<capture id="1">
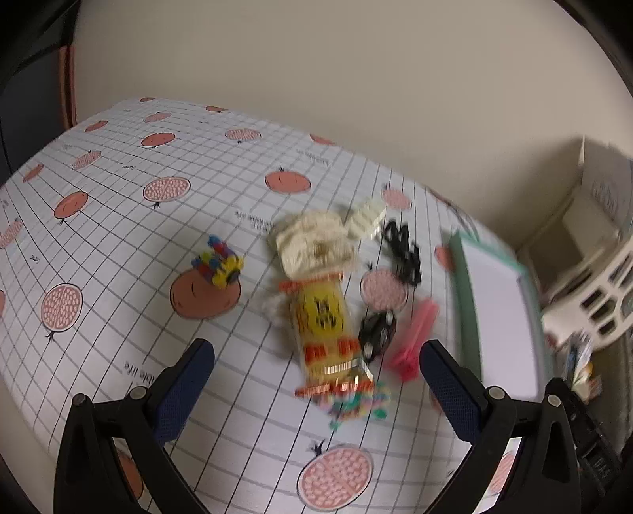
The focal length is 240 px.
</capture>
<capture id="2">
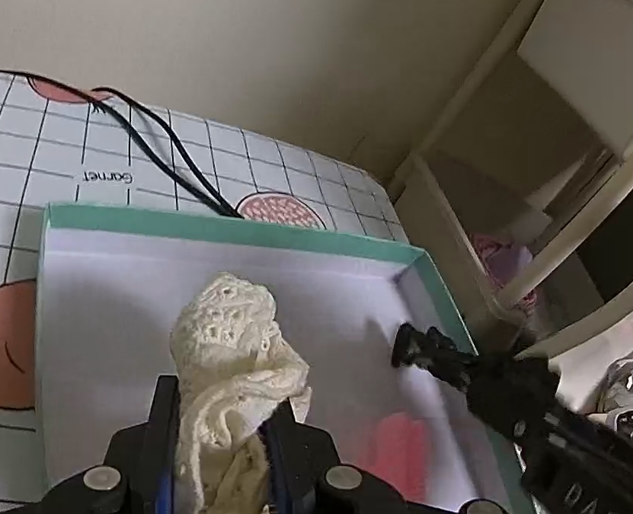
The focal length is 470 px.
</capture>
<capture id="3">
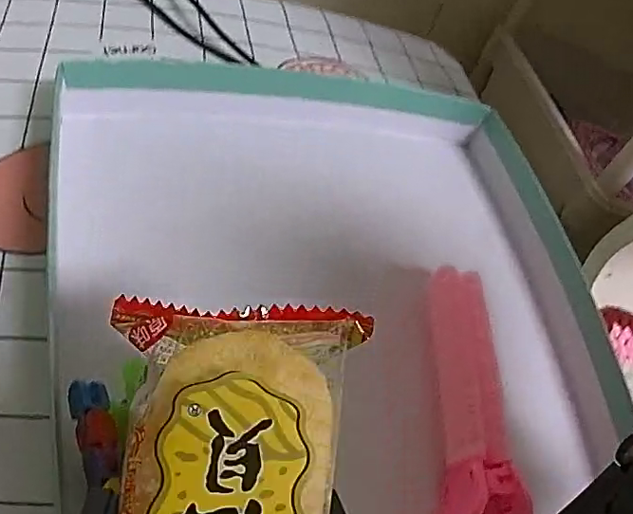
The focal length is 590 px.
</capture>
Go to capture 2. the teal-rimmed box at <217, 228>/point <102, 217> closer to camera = point <102, 217>
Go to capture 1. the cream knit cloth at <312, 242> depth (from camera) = 25.8 cm
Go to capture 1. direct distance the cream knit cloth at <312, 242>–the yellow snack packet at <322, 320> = 10.0 cm
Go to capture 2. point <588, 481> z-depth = 10.8 cm
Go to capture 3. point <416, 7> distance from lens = 48.1 cm
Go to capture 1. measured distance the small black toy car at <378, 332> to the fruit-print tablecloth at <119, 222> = 35.9 cm
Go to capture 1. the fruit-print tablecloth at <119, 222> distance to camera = 25.2 cm
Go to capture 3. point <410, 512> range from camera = 19.1 cm
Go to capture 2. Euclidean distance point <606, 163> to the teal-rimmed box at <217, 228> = 62.3 cm
